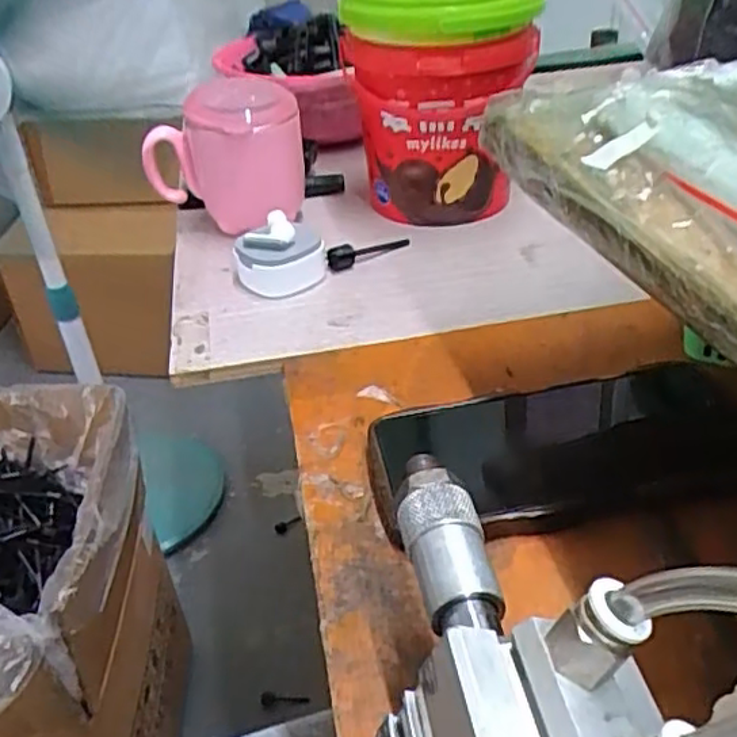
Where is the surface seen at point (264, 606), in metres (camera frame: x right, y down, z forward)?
(-0.158, 0.361, 1.169)

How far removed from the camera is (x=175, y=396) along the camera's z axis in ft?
5.442

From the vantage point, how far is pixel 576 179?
0.272m

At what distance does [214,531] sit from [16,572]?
19.21 inches

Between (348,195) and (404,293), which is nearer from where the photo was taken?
(404,293)

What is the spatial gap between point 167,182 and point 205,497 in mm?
802

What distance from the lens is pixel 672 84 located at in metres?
0.297

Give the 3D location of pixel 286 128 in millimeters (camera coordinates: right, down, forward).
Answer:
(-57, -167, 533)

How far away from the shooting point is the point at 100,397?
2.856 feet

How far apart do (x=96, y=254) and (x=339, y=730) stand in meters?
1.527

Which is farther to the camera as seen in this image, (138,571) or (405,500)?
(138,571)

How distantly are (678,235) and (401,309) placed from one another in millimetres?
250

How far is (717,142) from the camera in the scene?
0.243 metres

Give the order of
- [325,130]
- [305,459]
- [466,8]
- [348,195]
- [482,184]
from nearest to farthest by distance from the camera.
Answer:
[305,459], [466,8], [482,184], [348,195], [325,130]

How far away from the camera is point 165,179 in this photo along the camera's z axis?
0.579 m

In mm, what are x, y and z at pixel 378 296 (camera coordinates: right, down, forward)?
(6, -46, 484)

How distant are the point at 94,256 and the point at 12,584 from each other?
0.918m

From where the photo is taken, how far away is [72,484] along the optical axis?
89.6 cm

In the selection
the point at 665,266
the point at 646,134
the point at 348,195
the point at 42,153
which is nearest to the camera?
the point at 665,266

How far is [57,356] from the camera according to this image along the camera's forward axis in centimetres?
158.8

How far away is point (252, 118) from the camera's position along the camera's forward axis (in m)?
0.520

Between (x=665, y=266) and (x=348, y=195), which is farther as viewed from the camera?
(x=348, y=195)

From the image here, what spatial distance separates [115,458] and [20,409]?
0.608 ft
